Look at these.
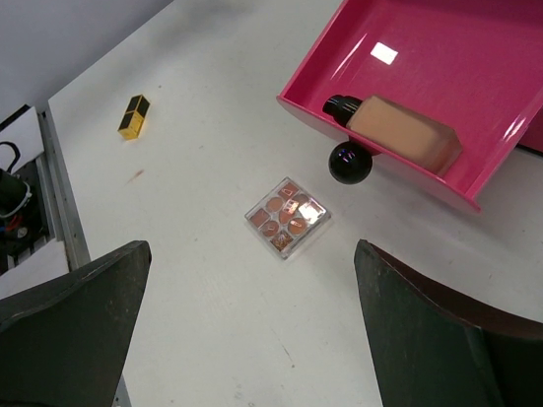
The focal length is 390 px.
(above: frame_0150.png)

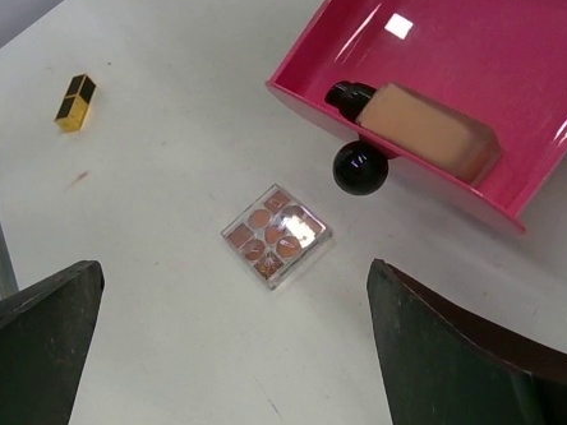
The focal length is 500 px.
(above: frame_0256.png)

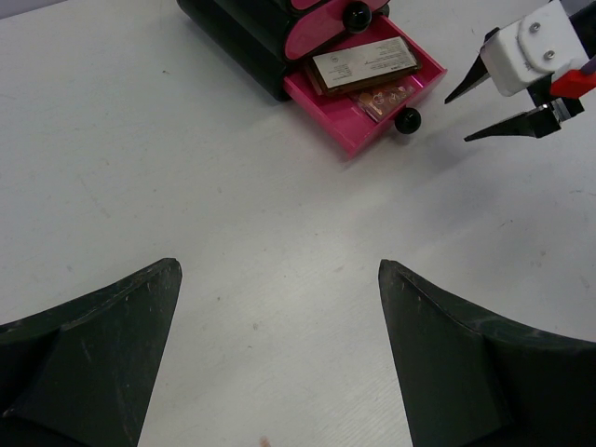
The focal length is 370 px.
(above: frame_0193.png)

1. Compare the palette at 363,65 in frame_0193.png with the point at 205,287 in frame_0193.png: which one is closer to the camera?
the point at 205,287 in frame_0193.png
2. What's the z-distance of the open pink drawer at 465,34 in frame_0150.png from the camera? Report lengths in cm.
27.5 cm
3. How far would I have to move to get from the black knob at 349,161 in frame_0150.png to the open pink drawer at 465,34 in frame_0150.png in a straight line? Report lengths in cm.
12.5 cm
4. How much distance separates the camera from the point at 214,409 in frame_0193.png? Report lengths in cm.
32.3 cm
